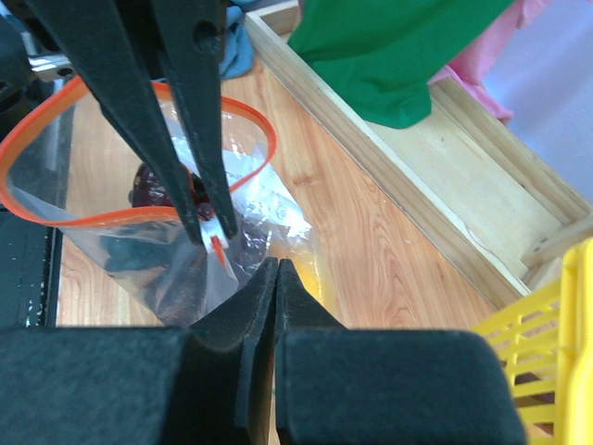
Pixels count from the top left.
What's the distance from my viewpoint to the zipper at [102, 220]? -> 6.8 inches
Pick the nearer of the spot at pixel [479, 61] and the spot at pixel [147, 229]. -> the spot at pixel [147, 229]
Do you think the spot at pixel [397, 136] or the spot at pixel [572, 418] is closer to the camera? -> the spot at pixel [572, 418]
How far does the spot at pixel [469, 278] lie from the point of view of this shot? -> 18.6 inches
